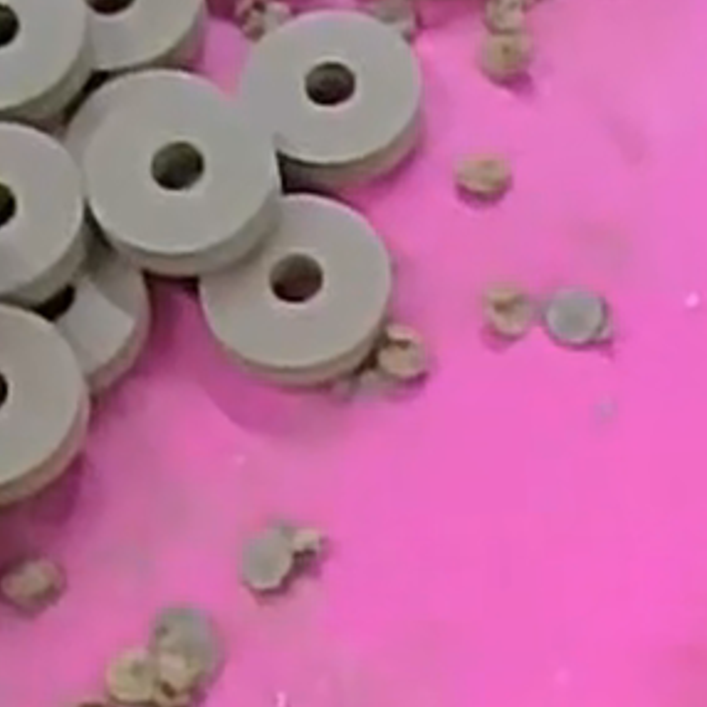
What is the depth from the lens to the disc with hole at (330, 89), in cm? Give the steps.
Opposite edges: (238, 94), (422, 94)
Actual size across the line of sight ~ 3.6 cm
Size in the image = 422 - 238 = 184 px
Focal length ~ 1970 px
Distance = focal length * actual size / size in the image = 1970 * 3.6 / 184 = 38.5 cm
